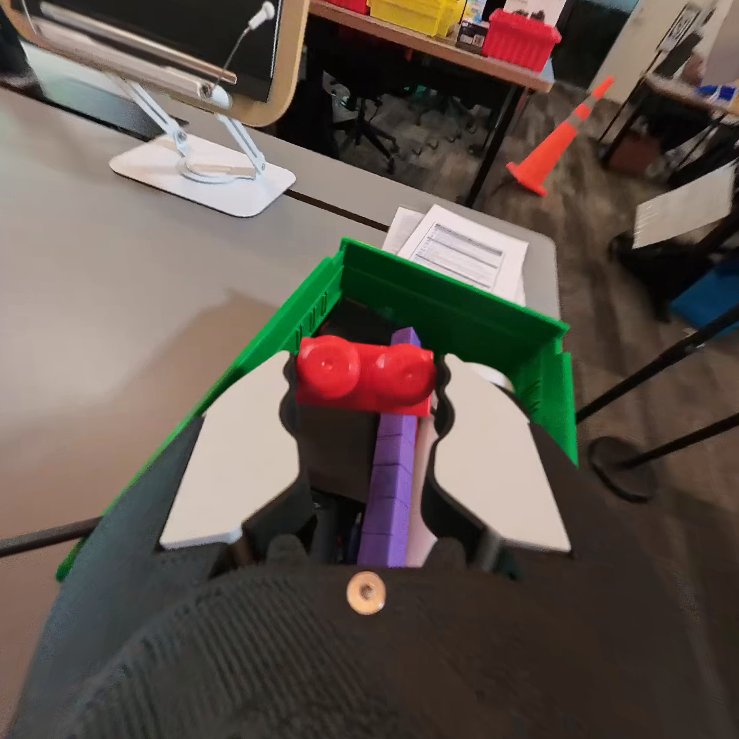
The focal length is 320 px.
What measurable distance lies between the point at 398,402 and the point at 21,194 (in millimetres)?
545

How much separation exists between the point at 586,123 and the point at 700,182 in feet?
11.081

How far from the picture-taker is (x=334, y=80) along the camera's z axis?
6.303ft

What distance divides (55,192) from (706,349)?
2.587 metres

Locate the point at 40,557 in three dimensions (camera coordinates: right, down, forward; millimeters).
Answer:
(-208, 119, 199)

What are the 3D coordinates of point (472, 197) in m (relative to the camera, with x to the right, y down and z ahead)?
(0.595, -0.988, 1.858)

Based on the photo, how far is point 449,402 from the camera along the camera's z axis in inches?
3.95

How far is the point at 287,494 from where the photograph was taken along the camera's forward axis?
0.229 ft

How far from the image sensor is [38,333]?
0.941 ft

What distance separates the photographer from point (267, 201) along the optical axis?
0.472m

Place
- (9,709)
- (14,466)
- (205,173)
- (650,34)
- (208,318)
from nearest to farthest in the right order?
(9,709), (14,466), (208,318), (205,173), (650,34)

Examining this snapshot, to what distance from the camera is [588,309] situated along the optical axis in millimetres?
1744

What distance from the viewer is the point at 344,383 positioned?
132mm

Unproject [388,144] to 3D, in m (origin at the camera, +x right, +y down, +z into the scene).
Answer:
(0.146, -1.759, 2.520)

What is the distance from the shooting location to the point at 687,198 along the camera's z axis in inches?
71.86

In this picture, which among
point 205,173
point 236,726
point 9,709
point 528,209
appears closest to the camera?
point 236,726

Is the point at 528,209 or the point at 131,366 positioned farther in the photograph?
the point at 528,209

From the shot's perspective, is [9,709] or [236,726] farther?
[9,709]

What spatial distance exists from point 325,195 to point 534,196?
2640mm

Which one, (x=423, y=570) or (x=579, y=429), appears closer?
(x=423, y=570)

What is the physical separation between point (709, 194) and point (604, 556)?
2626 millimetres

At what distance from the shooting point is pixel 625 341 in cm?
163.5

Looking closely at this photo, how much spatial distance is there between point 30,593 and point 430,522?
0.867ft
